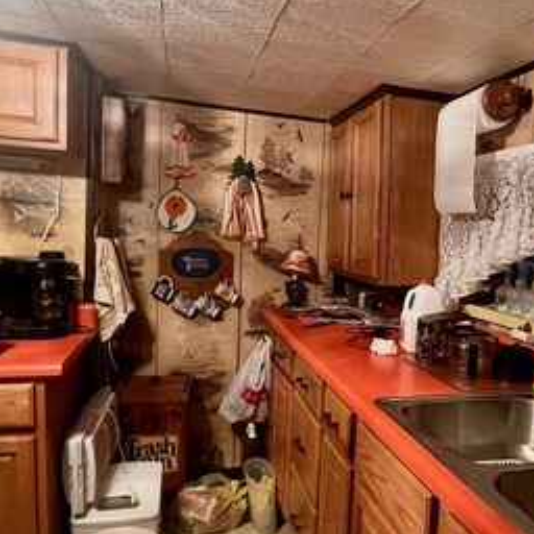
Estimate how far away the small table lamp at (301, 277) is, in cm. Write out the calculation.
Opposite edges: (294, 248), (306, 305)
True size ≈ 33.6 cm
Apparent size = √((306 − 294)² + (305 − 248)²) = 58 px
Focal length ≈ 510 px
Depth = focal length × true size ÷ apparent size = 510 × 33.6 ÷ 58 = 295.4 cm
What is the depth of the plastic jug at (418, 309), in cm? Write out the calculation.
Opposite edges: (440, 290), (400, 346)
True size ≈ 27.3 cm
Apparent size = √((440 − 400)² + (346 − 290)²) = 69 px
Depth = focal length × true size ÷ apparent size = 510 × 27.3 ÷ 69 = 201.8 cm
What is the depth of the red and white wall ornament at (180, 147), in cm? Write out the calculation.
Opposite edges: (176, 122), (181, 180)
True size ≈ 31.0 cm
Apparent size = √((181 − 176)² + (180 − 122)²) = 58 px
Depth = focal length × true size ÷ apparent size = 510 × 31.0 ÷ 58 = 272.6 cm
